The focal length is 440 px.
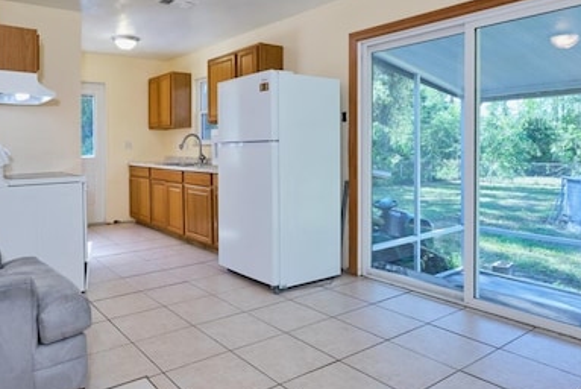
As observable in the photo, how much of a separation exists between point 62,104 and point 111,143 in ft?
7.35

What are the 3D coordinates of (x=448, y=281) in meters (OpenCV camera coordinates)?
(1.23, 0.68, 3.80)

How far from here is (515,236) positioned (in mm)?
3278

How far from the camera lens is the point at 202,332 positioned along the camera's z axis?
2712mm

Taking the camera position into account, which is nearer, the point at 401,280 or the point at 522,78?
the point at 522,78

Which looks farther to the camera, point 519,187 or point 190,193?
point 190,193

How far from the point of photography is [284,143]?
3439mm

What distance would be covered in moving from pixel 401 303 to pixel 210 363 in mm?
1610

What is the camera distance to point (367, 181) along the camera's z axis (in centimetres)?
395

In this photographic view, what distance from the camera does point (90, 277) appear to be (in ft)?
12.1

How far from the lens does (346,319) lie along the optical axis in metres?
3.04

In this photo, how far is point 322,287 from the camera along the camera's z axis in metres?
3.70

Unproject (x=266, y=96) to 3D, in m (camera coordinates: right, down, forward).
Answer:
(-0.20, -0.77, 3.40)

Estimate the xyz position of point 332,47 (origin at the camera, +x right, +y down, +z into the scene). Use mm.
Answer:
(371, -1351, 4044)

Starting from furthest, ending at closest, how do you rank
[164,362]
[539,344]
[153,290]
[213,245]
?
[213,245] > [153,290] > [539,344] > [164,362]

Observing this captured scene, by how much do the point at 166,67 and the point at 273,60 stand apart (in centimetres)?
269

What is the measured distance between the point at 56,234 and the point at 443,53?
128 inches

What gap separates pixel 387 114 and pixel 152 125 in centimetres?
379

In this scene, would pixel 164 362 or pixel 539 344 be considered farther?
pixel 539 344

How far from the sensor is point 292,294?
3509 mm

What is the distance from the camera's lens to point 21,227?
2972 mm

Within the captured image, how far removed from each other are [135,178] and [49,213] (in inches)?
120

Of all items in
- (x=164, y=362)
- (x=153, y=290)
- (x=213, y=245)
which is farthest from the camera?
(x=213, y=245)
